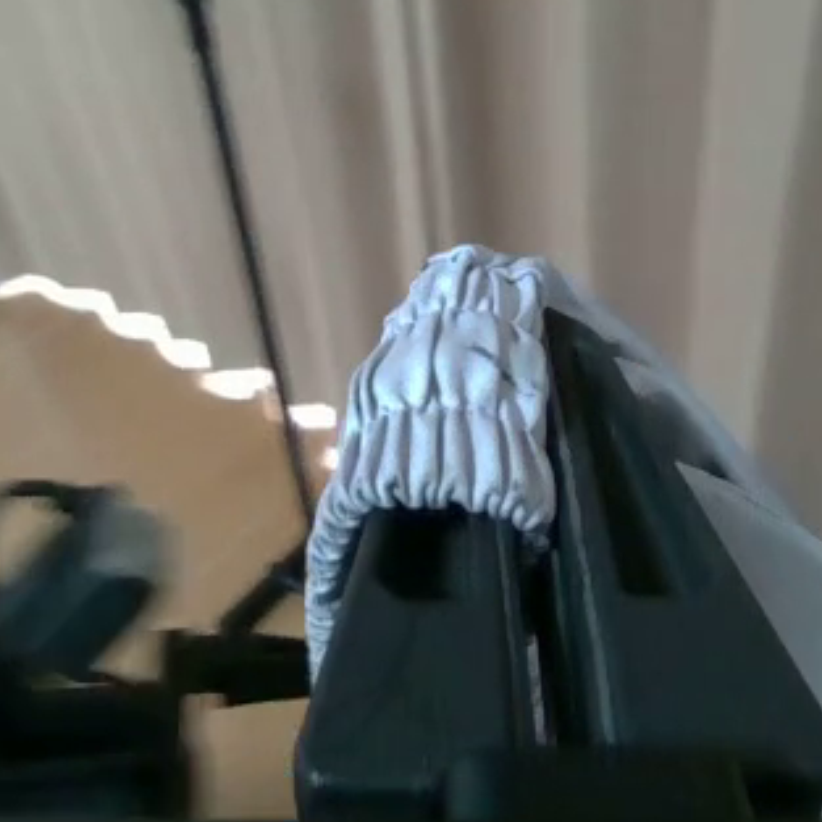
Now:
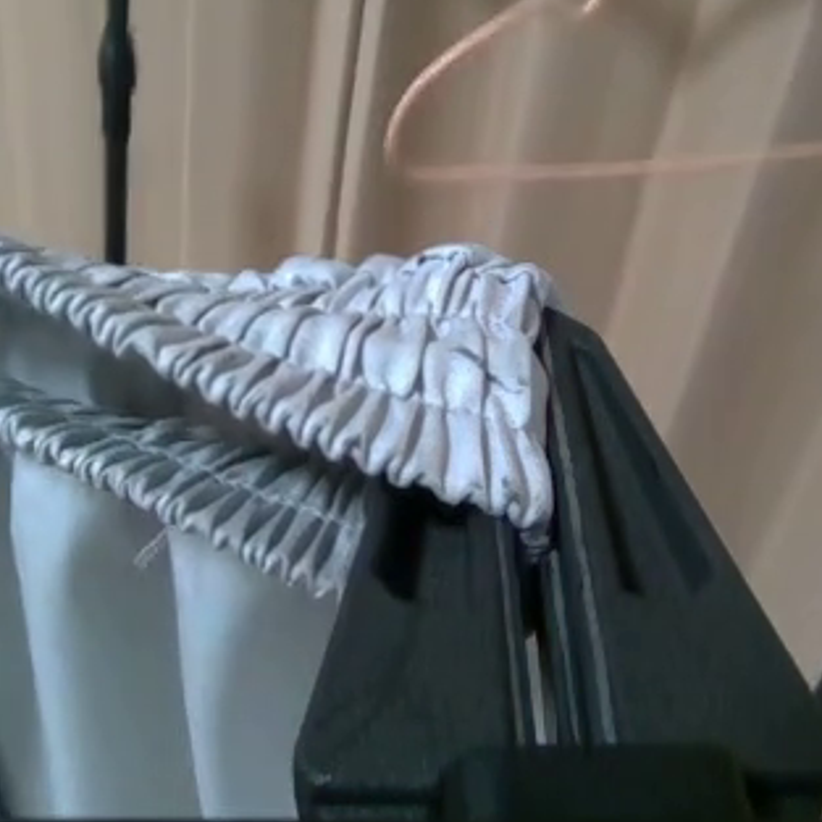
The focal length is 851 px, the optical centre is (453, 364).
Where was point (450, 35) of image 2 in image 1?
out of view
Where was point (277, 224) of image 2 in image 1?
[365, 94]
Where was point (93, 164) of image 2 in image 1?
[183, 83]
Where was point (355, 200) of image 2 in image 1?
[434, 48]
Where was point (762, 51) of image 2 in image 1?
out of view
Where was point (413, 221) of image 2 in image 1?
[494, 55]
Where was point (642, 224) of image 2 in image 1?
out of view
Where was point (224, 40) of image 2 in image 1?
out of view
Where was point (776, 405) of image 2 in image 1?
out of view
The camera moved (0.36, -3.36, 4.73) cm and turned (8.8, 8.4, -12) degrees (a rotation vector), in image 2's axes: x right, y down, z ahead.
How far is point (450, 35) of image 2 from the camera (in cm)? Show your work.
Same point in image 1: out of view, so can't triangulate
Estimated depth ~ 75.5 cm
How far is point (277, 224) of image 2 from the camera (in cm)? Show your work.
Same point in image 1: (365, 94)
Lens distortion: small
With the camera's turn undone = (365, 94) rotated by (-8.8, -8.4, 12) degrees = (287, 202)
Disparity in y = 202 - 224 = -22 px
Pixels from centre = 202 - 364 = -162 px
Depth = (focal length * move down - pixels from centre * move ahead) / disparity = (851 * (-3.36) - (-162) * 4.73) / (-22) = (-2859.36 - (-766.26)) / (-22) = -2093.1 / (-22) = 95.1 cm
